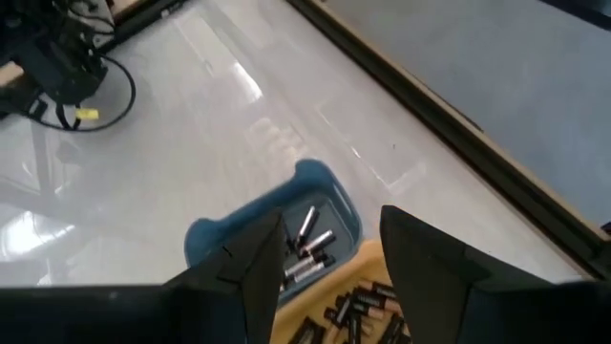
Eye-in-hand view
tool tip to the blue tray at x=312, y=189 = 222 millimetres.
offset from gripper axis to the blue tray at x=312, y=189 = 1 millimetre left, 78 millimetres down.
